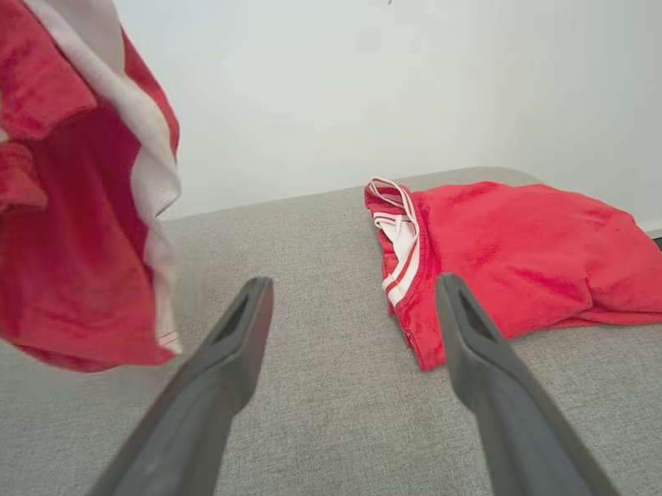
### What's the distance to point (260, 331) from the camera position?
From where the picture was taken, point (260, 331) is about 98mm away.

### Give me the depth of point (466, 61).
From the look of it, point (466, 61) is 633mm from the camera.

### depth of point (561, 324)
Point (561, 324) appears at a camera distance of 248mm.

